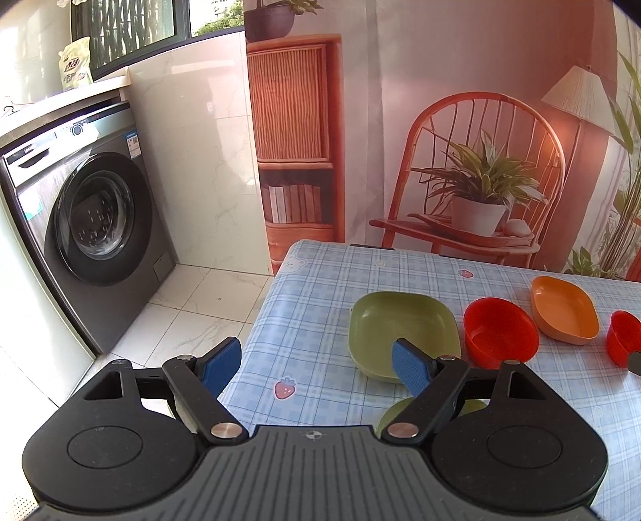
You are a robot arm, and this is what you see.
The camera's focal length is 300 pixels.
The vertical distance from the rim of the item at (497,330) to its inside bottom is 1.7 inches.
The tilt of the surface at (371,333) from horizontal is 19 degrees.
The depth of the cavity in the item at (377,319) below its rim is 1.1 inches.
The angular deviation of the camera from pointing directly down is 55 degrees.
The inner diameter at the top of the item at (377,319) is 5.7 inches.
